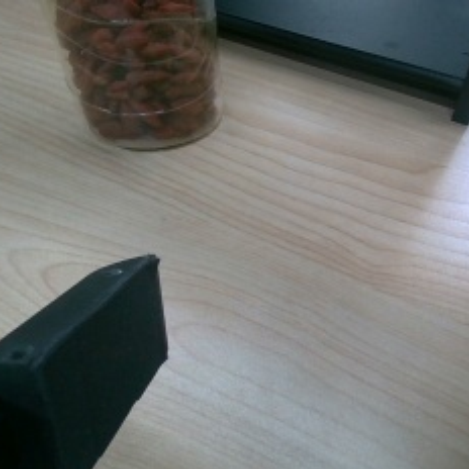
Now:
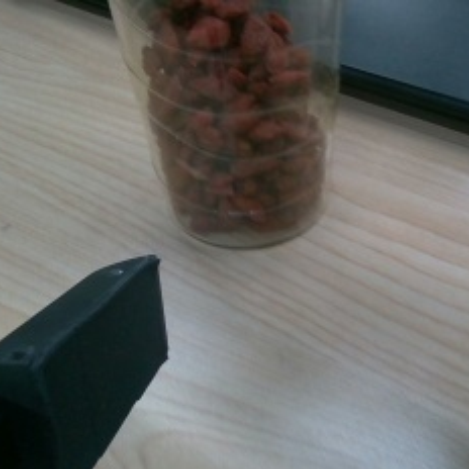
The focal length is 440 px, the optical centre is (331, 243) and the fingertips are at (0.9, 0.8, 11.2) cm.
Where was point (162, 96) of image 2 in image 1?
[67, 10]
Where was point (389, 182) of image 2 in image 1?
[275, 109]
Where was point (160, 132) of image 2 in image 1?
[69, 46]
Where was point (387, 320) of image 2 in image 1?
[253, 197]
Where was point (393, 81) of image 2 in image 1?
[276, 29]
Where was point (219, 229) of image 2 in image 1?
[124, 136]
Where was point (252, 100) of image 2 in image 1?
[145, 25]
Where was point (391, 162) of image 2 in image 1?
[280, 95]
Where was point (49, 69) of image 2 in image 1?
out of view
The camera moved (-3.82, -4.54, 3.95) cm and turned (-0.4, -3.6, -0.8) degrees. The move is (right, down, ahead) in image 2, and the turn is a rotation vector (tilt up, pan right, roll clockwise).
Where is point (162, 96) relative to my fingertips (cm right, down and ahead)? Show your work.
In image 1: (67, 10)
Lens distortion: small
Without the rotation = (67, 10) rotated by (0.4, 3.6, 0.8) degrees = (106, 11)
Shift in y = 11 - 96 = -85 px
Pixels from centre = 11 - 243 = -232 px
Depth = (focal length × move down - pixels from centre × move ahead) / shift = (440 × (-4.54) - (-232) × 3.95) / (-85) = (-1997.6 - (-916.4)) / (-85) = -1081.2 / (-85) = 12.7 cm
Right of the camera = (x - centre x) × depth / focal length = (162 - 331) × 12.7 / 440 = -4.9 cm
Down from the camera = (y - centre y) × depth / focal length = (96 - 243) × 12.7 / 440 = -4.2 cm
Offset = (right, down, depth) - fingertips = (-4.9, -4.2, 12.7) - (0.9, 0.8, 11.2) = (-5.8, -5.0, 1.5) cm
If I closed now, would that point be between the fingertips? no
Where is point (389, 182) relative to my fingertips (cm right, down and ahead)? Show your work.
In image 1: (275, 109)
Lens distortion: small
Without the rotation = (275, 109) rotated by (0.4, 3.6, 0.8) degrees = (305, 106)
Shift in x = 305 - 389 = -84 px
Pixels from centre = 305 - 331 = -26 px
Depth = (focal length × move right - pixels from centre × move ahead) / shift = (440 × (-3.82) - (-26) × 3.95) / (-84) = (-1680.8 - (-102.7)) / (-84) = -1578.1 / (-84) = 18.8 cm
Right of the camera = (x - centre x) × depth / focal length = (389 - 331) × 18.8 / 440 = 2.5 cm
Down from the camera = (y - centre y) × depth / focal length = (182 - 243) × 18.8 / 440 = -2.6 cm
Offset = (right, down, depth) - fingertips = (2.5, -2.6, 18.8) - (0.9, 0.8, 11.2) = (1.6, -3.4, 7.6) cm
If I closed now, would that point be between the fingertips? no
